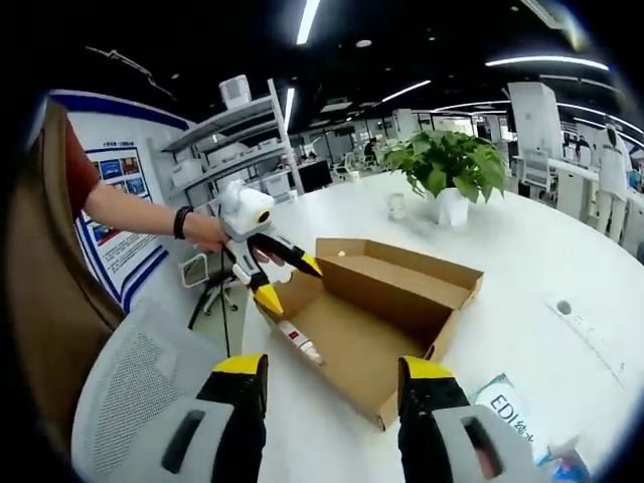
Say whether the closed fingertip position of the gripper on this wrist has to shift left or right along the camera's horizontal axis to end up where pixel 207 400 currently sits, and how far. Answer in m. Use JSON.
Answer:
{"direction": "left", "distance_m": 0.059}

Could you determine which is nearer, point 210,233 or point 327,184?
point 210,233

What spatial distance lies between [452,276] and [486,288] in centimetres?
8.4

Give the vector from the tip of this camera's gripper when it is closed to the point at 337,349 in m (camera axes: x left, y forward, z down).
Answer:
(0.005, 0.194, 0.089)

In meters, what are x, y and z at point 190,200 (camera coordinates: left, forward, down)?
(1.819, 2.188, -0.757)

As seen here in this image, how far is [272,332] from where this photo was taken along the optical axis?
0.392 meters

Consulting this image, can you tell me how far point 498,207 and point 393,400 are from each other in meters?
0.825

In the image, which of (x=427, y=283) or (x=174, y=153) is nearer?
(x=427, y=283)

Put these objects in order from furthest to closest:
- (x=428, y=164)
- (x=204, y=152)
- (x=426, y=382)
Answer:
(x=204, y=152)
(x=428, y=164)
(x=426, y=382)

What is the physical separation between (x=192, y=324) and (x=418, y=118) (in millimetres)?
6766

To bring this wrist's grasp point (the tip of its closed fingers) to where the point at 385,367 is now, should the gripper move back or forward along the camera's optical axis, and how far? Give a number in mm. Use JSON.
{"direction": "forward", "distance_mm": 142}

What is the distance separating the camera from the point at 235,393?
0.066 metres

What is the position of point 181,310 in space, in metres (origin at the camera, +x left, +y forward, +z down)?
(1.378, 1.533, 0.457)

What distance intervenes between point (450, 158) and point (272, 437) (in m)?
0.703

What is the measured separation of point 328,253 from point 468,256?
1.115 feet

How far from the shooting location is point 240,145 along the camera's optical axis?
3.390 m

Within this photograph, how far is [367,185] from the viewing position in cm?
135.5

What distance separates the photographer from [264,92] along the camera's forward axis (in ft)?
8.770

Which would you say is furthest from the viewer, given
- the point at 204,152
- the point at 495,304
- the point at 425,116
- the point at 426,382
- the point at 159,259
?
the point at 425,116

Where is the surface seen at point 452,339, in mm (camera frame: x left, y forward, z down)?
(-185, 278, 124)

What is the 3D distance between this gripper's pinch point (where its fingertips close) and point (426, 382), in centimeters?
6.4

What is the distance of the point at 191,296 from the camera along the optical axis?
178.1 cm

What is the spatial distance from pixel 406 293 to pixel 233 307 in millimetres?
1935

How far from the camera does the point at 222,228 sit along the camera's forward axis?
0.982 feet

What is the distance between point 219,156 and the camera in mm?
3126

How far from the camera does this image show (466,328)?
28.4cm

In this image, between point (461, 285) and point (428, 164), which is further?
point (428, 164)
